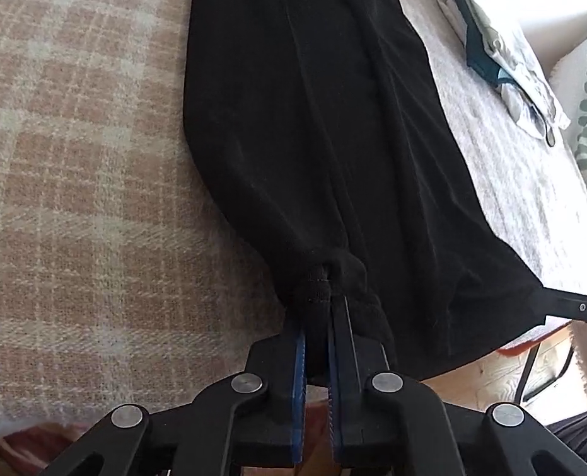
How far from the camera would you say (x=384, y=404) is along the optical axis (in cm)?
7.6

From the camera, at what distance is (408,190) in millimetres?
228

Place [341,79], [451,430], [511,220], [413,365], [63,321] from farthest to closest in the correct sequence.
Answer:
[511,220] → [341,79] → [413,365] → [63,321] → [451,430]

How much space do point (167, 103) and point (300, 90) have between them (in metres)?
0.08

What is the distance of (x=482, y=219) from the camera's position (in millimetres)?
259

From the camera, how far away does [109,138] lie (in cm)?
14.3

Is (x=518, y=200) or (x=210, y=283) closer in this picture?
(x=210, y=283)

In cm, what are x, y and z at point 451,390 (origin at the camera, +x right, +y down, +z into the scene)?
(34.3, 34.7, 76.6)

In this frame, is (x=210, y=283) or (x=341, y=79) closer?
(x=210, y=283)

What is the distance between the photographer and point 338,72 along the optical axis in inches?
9.53

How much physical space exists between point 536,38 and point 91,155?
103.8cm

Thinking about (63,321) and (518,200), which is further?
(518,200)

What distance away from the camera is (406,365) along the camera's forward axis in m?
0.18

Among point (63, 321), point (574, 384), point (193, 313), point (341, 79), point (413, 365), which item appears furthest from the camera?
point (574, 384)

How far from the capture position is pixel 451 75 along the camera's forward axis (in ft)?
1.24

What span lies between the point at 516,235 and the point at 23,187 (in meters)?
0.37

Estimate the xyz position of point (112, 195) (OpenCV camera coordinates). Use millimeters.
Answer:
(-70, -15, 138)

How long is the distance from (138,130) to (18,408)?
120mm

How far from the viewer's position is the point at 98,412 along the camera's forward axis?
0.11m

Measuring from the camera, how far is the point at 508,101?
45.2cm

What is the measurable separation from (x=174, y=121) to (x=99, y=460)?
0.468ft

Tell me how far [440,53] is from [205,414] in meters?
0.44

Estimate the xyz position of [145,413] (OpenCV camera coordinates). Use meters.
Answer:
(-0.031, 0.037, 0.071)
